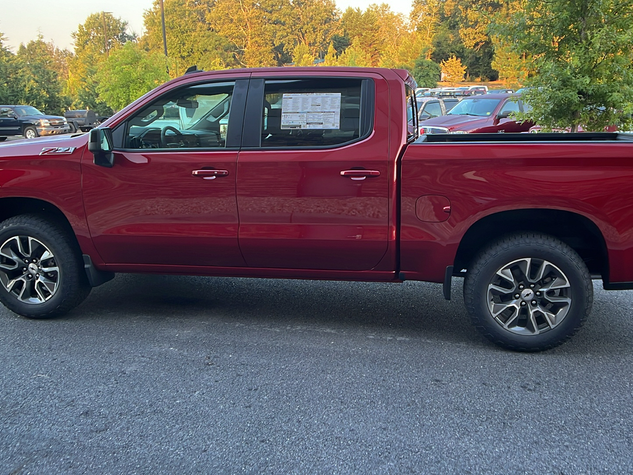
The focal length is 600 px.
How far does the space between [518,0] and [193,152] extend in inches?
276

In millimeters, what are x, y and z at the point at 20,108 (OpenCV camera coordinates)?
(-13713, -5989, 28196)

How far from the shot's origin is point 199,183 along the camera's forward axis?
4.34m

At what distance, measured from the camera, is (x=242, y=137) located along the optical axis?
14.2 feet

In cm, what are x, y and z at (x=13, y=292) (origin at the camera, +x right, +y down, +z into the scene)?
(-240, 43, 482)

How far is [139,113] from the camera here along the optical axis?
14.8 ft

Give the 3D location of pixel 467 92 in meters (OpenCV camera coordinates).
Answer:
(9.15, -8.80, 35.95)

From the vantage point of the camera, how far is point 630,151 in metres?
3.64

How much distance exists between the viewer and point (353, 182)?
13.4 ft

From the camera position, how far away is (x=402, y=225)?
408cm

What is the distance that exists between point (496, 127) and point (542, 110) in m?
5.17

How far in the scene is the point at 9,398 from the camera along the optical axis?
3.58 metres

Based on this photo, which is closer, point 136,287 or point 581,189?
point 581,189

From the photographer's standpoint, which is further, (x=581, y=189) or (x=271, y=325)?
(x=271, y=325)

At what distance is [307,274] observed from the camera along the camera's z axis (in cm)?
442

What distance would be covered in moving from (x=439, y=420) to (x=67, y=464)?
1.90 metres

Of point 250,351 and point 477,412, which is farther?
point 250,351

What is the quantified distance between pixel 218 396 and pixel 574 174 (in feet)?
8.50

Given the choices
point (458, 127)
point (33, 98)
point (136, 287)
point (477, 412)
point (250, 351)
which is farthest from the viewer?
point (33, 98)

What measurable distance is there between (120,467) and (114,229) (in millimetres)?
2124

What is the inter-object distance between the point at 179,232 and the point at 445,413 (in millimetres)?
2314

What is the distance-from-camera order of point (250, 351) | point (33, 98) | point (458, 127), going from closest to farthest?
point (250, 351), point (458, 127), point (33, 98)

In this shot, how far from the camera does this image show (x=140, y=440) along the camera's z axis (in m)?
3.11
